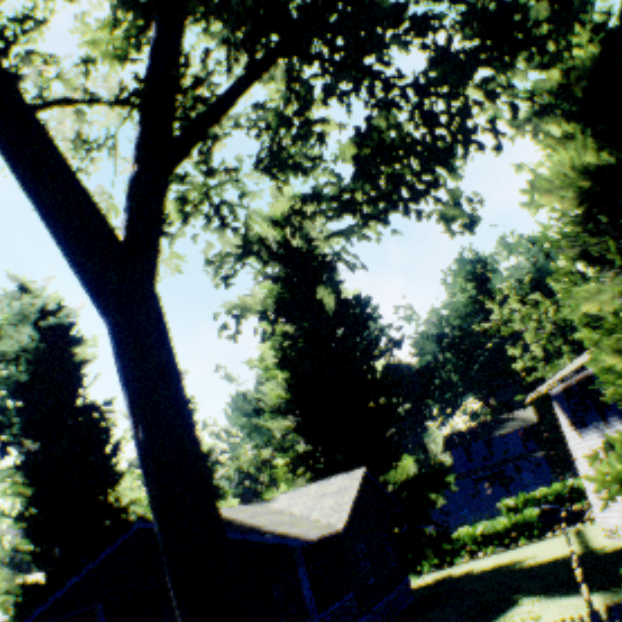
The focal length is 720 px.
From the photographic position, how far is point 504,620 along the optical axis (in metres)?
23.4

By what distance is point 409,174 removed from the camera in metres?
6.07

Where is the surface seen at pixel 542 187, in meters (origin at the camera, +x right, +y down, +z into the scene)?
(5.51, -2.91, 16.68)

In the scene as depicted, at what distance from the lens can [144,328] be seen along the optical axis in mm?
4654

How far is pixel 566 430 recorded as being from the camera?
36.5 metres

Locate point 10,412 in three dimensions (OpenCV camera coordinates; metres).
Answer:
(-13.34, 4.56, 33.12)

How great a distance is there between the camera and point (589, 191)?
1591 centimetres

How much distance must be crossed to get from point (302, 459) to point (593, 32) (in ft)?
93.7

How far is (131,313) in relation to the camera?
468cm

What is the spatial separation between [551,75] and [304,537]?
15.8 meters

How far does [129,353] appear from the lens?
4623mm

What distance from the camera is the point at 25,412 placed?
33.5 m

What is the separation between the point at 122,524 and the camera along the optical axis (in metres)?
34.0

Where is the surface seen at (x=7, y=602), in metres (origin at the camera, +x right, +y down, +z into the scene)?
(-13.50, 13.16, 33.18)

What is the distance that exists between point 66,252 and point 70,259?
6 centimetres
